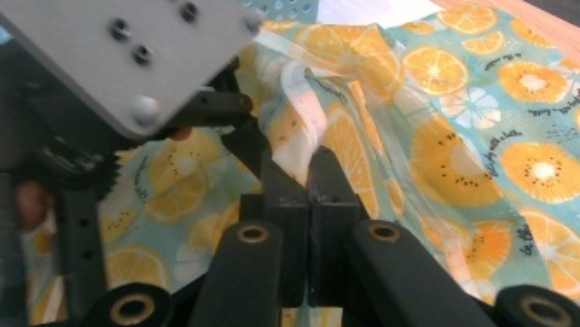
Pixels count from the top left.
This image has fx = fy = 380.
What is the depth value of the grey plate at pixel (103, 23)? About 0.070 m.
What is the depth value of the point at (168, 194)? About 0.244 m.
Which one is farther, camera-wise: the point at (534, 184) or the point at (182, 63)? The point at (534, 184).
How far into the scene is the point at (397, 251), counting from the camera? About 0.085 m.
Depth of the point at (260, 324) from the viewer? About 0.064 m.
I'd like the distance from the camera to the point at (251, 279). About 0.075 m.
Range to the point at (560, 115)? About 0.279 m.
